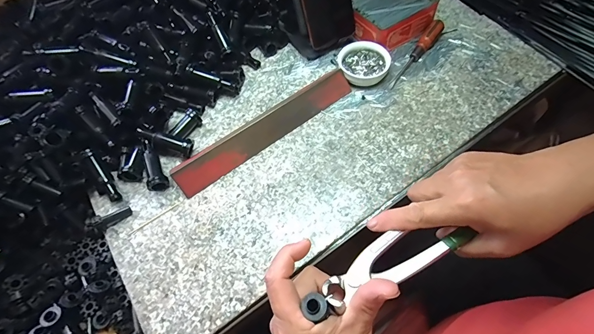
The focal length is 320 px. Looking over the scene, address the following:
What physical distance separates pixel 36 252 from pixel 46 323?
91 millimetres

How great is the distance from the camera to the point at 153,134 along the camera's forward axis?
41.0cm

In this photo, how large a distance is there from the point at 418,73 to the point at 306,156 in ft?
0.716

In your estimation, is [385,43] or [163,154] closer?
[163,154]

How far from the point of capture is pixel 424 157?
15.62 inches

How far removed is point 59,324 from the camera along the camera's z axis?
0.343 m

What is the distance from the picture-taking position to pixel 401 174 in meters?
0.388

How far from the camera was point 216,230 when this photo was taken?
0.371 m

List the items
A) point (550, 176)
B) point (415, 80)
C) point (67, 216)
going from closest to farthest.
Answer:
point (550, 176), point (67, 216), point (415, 80)

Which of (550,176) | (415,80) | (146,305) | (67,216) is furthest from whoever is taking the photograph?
(415,80)

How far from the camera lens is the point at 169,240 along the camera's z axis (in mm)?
371

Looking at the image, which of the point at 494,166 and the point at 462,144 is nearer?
the point at 494,166

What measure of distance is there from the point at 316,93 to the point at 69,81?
1.049 feet

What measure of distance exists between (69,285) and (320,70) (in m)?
0.411

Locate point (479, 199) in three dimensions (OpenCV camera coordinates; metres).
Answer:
(0.132, 0.023, 0.227)

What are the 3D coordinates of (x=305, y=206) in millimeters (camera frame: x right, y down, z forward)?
(11, 46, 376)

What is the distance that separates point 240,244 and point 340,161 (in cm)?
15.5

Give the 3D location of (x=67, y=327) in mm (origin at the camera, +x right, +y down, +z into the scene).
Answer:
(-230, 162, 344)

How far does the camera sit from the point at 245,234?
366 millimetres

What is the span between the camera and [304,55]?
1.635 ft

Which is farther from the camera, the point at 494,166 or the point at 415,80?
the point at 415,80

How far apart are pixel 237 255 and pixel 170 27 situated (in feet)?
1.146

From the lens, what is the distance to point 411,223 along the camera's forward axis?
0.254 metres
